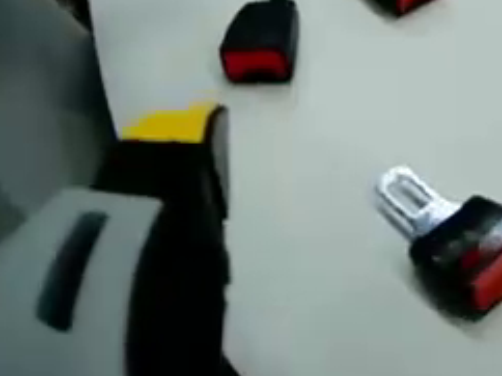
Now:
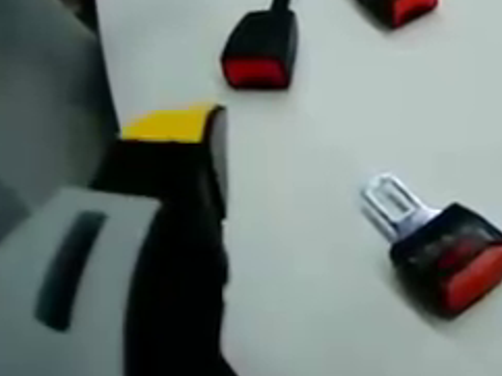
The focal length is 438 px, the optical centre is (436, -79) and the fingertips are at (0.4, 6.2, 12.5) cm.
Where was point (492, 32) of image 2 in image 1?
[500, 16]
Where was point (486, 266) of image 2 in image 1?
out of view
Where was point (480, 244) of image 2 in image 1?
out of view
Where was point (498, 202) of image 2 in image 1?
out of view
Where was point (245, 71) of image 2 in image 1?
[245, 63]
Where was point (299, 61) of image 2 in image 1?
[302, 52]
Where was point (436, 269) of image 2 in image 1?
[460, 267]
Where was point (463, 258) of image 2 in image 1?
[489, 254]
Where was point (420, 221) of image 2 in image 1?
[439, 216]
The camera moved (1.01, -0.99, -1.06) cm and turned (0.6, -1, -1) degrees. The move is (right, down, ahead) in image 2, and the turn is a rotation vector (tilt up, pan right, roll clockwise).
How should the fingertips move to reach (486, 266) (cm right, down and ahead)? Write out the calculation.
Same point in image 1: out of view, so can't triangulate
Depth: about 14.9 cm
Right of the camera: about 2.2 cm
Down from the camera: about 15.4 cm
Offset = (right, down, depth) - fingertips = (2.2, 15.4, 14.9) - (0.4, 6.2, 12.5) = (1.8, 9.2, 2.4) cm
Would the fingertips close on that exact spot? no
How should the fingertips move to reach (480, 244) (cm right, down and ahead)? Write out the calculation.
Same point in image 1: out of view, so can't triangulate
Depth: about 15.7 cm
Right of the camera: about 2.0 cm
Down from the camera: about 14.5 cm
Offset = (right, down, depth) - fingertips = (2.0, 14.5, 15.7) - (0.4, 6.2, 12.5) = (1.6, 8.3, 3.2) cm
Would the fingertips close on that exact spot? no
